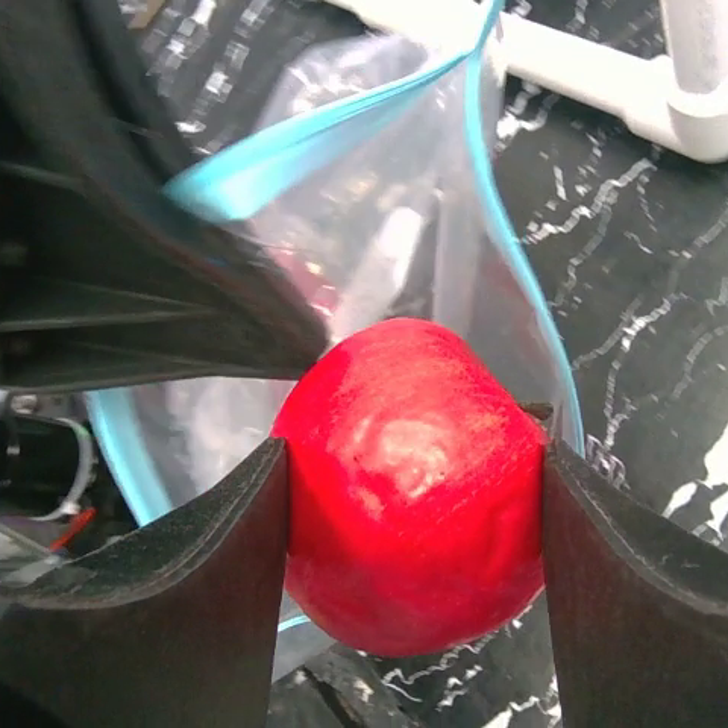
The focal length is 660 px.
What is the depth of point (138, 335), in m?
0.16
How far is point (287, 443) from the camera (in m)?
0.14
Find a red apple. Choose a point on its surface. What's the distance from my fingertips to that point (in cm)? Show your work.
Where the fingertips would meet: at (418, 455), depth ≈ 14.9 cm
Red apple: at (413, 501), depth ≈ 12.6 cm
Ahead = object depth - fingertip depth = 12.6 - 14.9 = -2.3 cm
Right of the fingertips ≈ -0.1 cm
Down from the fingertips ≈ 0.6 cm
Straight-line distance = √(ahead² + right² + down²) = √((-2.3)² + (-0.1)² + 0.6²) = 2.4 cm
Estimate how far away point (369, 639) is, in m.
0.14
